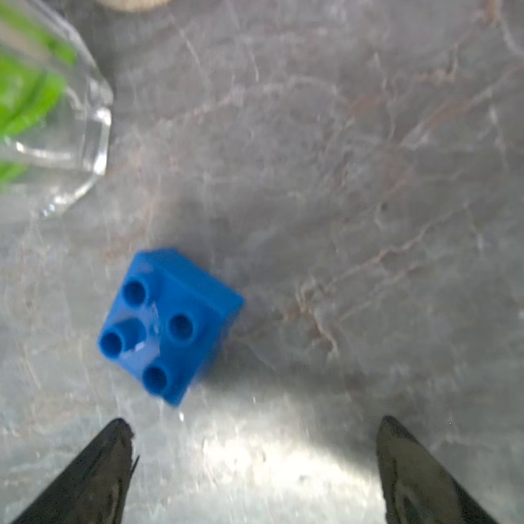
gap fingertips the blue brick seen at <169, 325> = 3.9 centimetres
